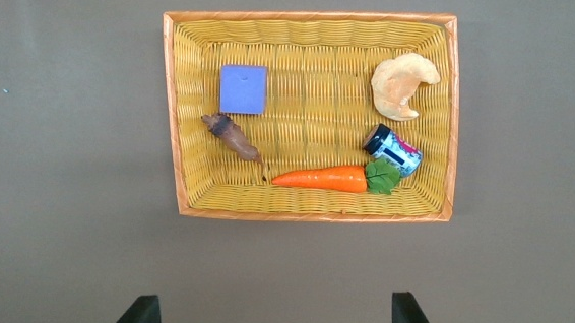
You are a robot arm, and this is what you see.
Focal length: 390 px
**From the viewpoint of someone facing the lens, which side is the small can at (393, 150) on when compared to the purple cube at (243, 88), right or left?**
left

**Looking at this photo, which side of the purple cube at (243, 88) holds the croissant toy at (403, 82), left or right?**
right

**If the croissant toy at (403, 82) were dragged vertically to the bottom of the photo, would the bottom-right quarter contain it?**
yes

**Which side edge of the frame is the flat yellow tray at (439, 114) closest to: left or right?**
right

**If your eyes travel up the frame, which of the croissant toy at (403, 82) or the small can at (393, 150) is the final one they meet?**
the croissant toy

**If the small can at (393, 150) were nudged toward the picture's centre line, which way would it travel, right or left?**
left

